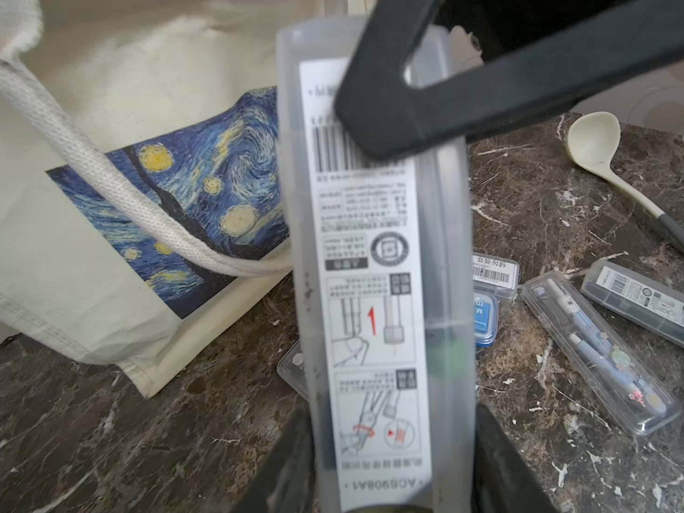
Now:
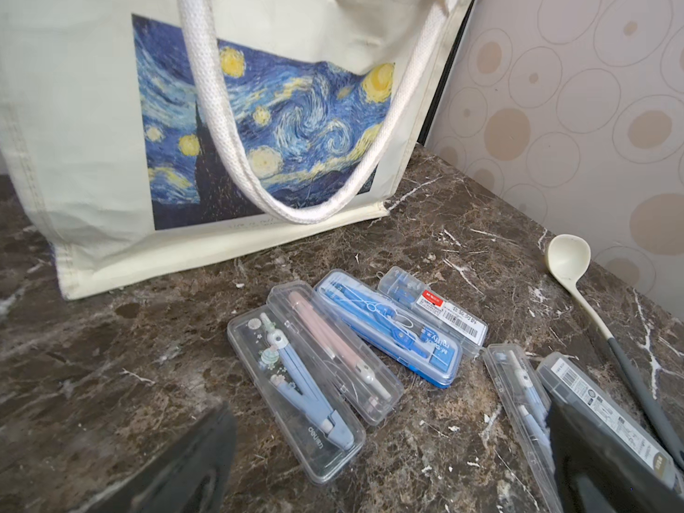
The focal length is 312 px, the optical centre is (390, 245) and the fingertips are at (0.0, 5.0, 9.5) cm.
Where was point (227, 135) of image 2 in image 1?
[171, 232]
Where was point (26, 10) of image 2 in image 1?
out of view
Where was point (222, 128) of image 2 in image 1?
[162, 230]
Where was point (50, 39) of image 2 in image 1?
[0, 233]
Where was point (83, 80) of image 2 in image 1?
[47, 249]
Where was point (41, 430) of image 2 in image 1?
[175, 509]
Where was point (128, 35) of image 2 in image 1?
[55, 190]
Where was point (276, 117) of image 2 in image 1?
[226, 177]
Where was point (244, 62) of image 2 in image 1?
[167, 150]
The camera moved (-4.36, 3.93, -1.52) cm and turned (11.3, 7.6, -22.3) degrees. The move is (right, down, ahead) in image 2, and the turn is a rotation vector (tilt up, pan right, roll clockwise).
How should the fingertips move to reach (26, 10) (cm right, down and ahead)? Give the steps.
Same point in image 1: out of view, so can't triangulate
Depth by eye ≈ 14.2 cm
Right of the camera ≈ -16.6 cm
Down from the camera ≈ -10.1 cm
Offset = (right, down, depth) − fingertips = (-16.6, -10.1, 14.2) − (0.0, 5.0, 9.5) = (-16.6, -15.1, 4.7) cm
Between the fingers? no
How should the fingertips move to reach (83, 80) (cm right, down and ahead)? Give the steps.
Same point in image 1: (47, 249)
Lens distortion: small
Without the rotation = (47, 249) rotated by (-11.3, -7.6, 22.3) degrees = (-33, 155)
Shift in x = -33 − 83 = -116 px
Pixels from centre = -33 − 390 = -423 px
Depth = (focal length × move right − pixels from centre × move ahead) / shift = (312 × (-4.36) − (-423) × (-1.52)) / (-116) = (-1360.32 − 642.96) / (-116) = -2003.28 / (-116) = 17.3 cm
Right of the camera ≈ -17.1 cm
Down from the camera ≈ -8.5 cm
Offset = (right, down, depth) − fingertips = (-17.1, -8.5, 17.3) − (0.0, 5.0, 9.5) = (-17.1, -13.5, 7.8) cm
Between the fingers? no
